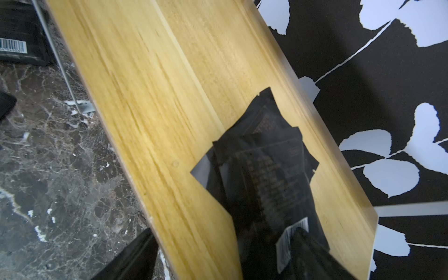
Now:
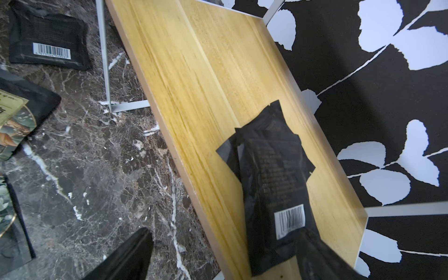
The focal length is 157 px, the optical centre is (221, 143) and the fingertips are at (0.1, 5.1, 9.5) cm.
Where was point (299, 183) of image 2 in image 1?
[303, 193]
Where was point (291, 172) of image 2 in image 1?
[294, 182]
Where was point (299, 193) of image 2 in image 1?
[303, 205]
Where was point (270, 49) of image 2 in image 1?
[260, 30]
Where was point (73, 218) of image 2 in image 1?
[35, 240]
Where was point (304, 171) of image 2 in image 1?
[307, 173]
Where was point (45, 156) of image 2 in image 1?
out of view
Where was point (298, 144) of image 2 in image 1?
[298, 140]
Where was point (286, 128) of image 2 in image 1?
[282, 122]
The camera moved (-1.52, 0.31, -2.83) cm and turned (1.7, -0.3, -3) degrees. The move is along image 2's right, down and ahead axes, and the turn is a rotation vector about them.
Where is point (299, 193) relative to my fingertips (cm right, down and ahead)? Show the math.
Match in image 1: (303, 205)
Lens distortion: small
Without the rotation = (303, 205) rotated by (-1.7, 0.3, 3) degrees = (302, 215)
Disparity in y = 215 - 193 = 22 px
Pixels from centre = 215 - 143 = 72 px
Depth = (focal length * move down - pixels from centre * move ahead) / disparity = (157 * 0.31 - 72 * (-2.83)) / 22 = (48.67 - (-203.76)) / 22 = 252.43 / 22 = 11.5 cm
Right of the camera ~ 5.7 cm
Down from the camera ~ 3.4 cm
Offset = (right, down, depth) - fingertips = (5.7, 3.4, 11.5) - (0.1, 5.1, 9.5) = (5.6, -1.7, 2.0) cm
Is that point where the fingertips would close? no
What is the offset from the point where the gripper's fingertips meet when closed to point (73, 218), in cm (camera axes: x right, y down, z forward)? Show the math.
Match in image 1: (35, 240)
Lens distortion: small
Without the rotation = (35, 240) rotated by (-1.7, 0.3, 3) degrees = (29, 236)
Disparity in x = 29 - 73 = -44 px
Pixels from centre = 29 - 221 = -192 px
Depth = (focal length * move right - pixels from centre * move ahead) / disparity = (157 * (-1.52) - (-192) * (-2.83)) / (-44) = (-238.64 - 543.36) / (-44) = -782 / (-44) = 17.8 cm
Right of the camera ~ -16.9 cm
Down from the camera ~ 7.9 cm
Offset = (right, down, depth) - fingertips = (-16.9, 7.9, 17.8) - (0.1, 5.1, 9.5) = (-17.0, 2.8, 8.3) cm
Is that point where the fingertips would close? no
